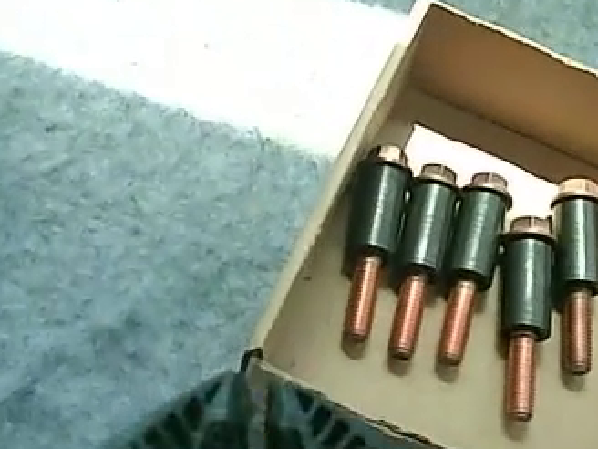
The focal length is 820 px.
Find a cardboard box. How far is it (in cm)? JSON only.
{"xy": [566, 106], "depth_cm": 31.9}
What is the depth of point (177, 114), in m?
0.32
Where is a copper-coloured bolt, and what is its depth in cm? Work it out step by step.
Position in the image: (405, 318)
Edges: (397, 358), (441, 164)
Apparent size = sqrt((441 - 397)**2 + (358 - 164)**2) = 199 px
True size ~ 7.4 cm
Distance = focal length * true size / apparent size = 820 * 7.4 / 199 = 30.5 cm
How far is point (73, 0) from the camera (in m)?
0.34
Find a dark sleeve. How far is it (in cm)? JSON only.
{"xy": [423, 225], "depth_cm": 29.6}
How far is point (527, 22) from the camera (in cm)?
37.2
